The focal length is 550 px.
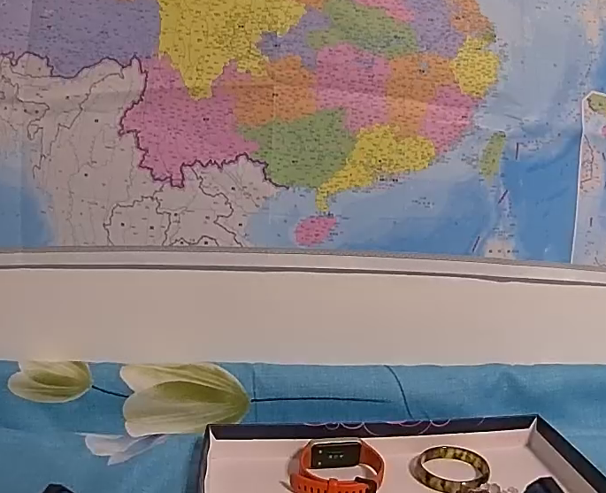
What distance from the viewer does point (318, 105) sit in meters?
0.49

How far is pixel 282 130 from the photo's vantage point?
492 mm

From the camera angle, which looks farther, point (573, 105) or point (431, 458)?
point (573, 105)

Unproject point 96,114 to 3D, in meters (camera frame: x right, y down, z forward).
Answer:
(-0.190, -0.128, 0.476)

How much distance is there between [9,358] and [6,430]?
0.311 feet

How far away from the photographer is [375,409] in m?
0.50

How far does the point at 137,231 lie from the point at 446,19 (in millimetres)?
359

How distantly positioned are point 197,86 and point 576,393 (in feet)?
1.64

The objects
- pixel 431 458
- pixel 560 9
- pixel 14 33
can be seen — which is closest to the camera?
pixel 431 458

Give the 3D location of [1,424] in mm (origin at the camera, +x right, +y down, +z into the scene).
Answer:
(-305, 168, 464)

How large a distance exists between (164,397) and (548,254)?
1.362ft

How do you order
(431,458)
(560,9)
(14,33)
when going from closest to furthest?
(431,458) → (14,33) → (560,9)

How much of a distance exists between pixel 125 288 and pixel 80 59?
0.23 metres

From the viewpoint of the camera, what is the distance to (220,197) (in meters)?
0.50

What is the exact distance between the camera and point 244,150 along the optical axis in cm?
49.2

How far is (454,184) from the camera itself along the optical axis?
512 millimetres

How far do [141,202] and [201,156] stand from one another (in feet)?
0.23

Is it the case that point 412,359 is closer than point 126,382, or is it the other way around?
point 126,382

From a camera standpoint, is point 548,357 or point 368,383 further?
point 548,357

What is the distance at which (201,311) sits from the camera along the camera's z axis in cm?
50.7

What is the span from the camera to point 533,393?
52.2 centimetres

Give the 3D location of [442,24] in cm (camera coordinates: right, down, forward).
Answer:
(13.4, -22.0, 48.9)

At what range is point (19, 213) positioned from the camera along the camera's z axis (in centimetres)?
48.0
